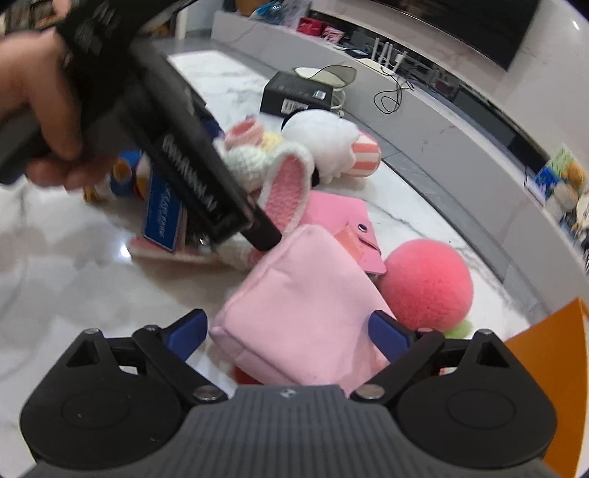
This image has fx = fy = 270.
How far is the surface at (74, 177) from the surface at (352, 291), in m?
0.180m
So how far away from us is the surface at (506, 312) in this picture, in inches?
10.7in
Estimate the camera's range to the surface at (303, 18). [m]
1.423m
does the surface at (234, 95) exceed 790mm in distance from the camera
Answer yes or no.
no
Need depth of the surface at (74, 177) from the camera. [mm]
124mm
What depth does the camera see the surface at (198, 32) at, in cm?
195.9cm
